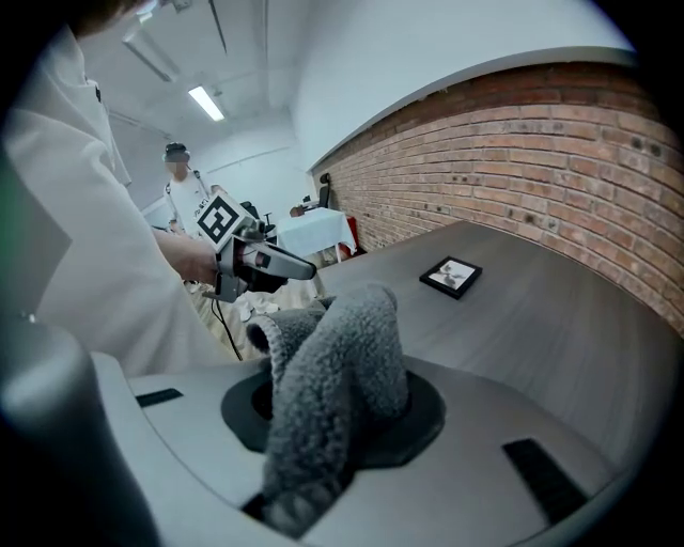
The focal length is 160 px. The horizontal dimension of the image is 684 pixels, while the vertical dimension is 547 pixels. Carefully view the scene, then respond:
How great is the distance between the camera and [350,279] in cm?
49.4

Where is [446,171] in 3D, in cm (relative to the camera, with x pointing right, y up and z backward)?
(58.6, 54.3, -71.1)

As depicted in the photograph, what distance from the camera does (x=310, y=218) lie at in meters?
1.55

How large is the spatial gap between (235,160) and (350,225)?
3369 mm

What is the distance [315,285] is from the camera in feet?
6.09

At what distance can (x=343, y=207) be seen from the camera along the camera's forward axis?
246.0 centimetres

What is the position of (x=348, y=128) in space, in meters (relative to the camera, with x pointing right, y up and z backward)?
(0.090, 1.298, -1.202)

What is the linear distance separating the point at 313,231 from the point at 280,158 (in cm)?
323.1

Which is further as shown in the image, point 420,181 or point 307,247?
point 307,247

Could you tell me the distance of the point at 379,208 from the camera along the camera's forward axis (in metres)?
1.50

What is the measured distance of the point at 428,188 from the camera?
2.897 feet

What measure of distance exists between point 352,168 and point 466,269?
1816 mm

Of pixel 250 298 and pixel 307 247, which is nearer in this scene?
pixel 307 247

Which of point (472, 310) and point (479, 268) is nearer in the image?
point (472, 310)

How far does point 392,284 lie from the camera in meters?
0.43

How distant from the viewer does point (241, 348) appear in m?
1.23

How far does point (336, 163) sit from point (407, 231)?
160.8 centimetres
